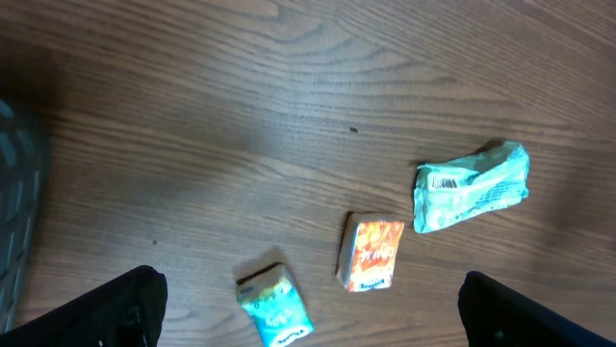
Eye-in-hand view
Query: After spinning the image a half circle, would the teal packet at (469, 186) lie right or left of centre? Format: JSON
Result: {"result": "left"}
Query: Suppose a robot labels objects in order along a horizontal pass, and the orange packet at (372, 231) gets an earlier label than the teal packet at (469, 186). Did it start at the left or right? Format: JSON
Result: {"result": "left"}
